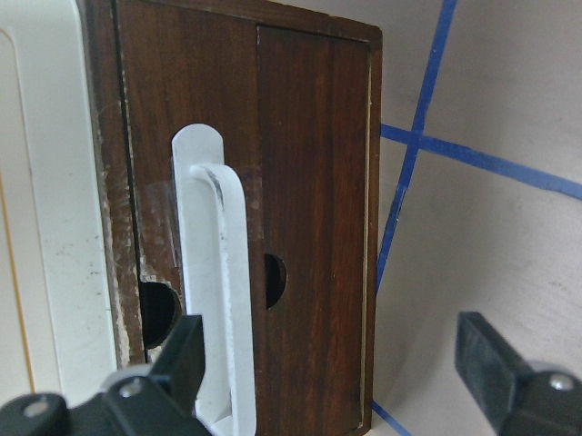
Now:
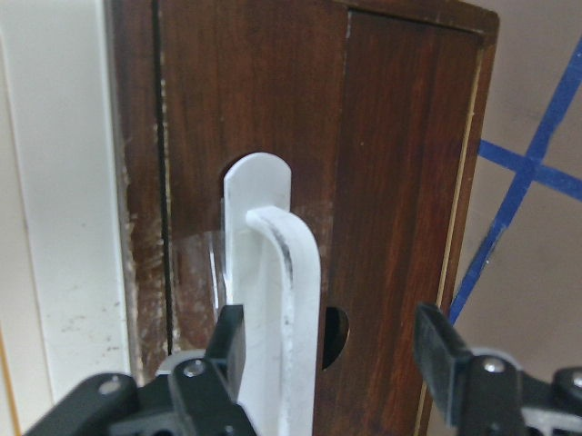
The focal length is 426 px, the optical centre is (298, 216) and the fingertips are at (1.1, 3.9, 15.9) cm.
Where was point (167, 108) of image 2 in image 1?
[127, 90]
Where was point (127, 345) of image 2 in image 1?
[105, 270]
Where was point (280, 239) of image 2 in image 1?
[212, 176]
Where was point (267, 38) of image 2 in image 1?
[197, 43]
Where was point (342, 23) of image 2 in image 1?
[253, 33]
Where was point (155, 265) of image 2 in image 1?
[124, 205]
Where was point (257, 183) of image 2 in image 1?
[197, 145]
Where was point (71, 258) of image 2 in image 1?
[62, 198]
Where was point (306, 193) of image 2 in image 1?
[238, 158]
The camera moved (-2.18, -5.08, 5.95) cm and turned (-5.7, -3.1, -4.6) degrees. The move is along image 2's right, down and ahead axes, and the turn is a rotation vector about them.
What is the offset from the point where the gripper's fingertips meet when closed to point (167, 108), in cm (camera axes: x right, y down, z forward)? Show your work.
Same point in image 1: (127, 90)
Lens distortion: small
With the camera's turn undone = (127, 90) rotated by (5.7, 3.1, 4.6) degrees = (160, 33)
Shift in y = 33 − 108 = -75 px
Pixels from centre = 33 − 216 = -183 px
Depth = (focal length × move down − pixels from centre × move ahead) ÷ shift = (426 × (-5.08) − (-183) × 5.95) ÷ (-75) = (-2164.08 − (-1088.85)) ÷ (-75) = -1075.23 ÷ (-75) = 14.3 cm
Right of the camera = (x − centre x) × depth ÷ focal length = (167 − 298) × 14.3 ÷ 426 = -4.4 cm
Down from the camera = (y − centre y) × depth ÷ focal length = (108 − 216) × 14.3 ÷ 426 = -3.6 cm
From the fingertips = (right, down, depth) − fingertips = (-4.4, -3.6, 14.3) − (1.1, 3.9, 15.9) = (-5.5, -7.5, -1.6) cm
If I closed now, would that point be between the fingertips? no
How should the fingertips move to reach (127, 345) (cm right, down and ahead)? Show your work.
Same point in image 1: (105, 270)
Lens distortion: small
With the camera's turn undone = (105, 270) rotated by (5.7, 3.1, 4.6) degrees = (131, 212)
Shift in y = 212 − 345 = -133 px
Pixels from centre = 212 − 216 = -4 px
Depth = (focal length × move down − pixels from centre × move ahead) ÷ shift = (426 × (-5.08) − (-4) × 5.95) ÷ (-133) = (-2164.08 − (-23.8)) ÷ (-133) = -2140.28 ÷ (-133) = 16.1 cm
Right of the camera = (x − centre x) × depth ÷ focal length = (127 − 298) × 16.1 ÷ 426 = -6.5 cm
Down from the camera = (y − centre y) × depth ÷ focal length = (345 − 216) × 16.1 ÷ 426 = 4.9 cm
From the fingertips = (right, down, depth) − fingertips = (-6.5, 4.9, 16.1) − (1.1, 3.9, 15.9) = (-7.6, 1.0, 0.2) cm
If I closed now, would that point be between the fingertips? no
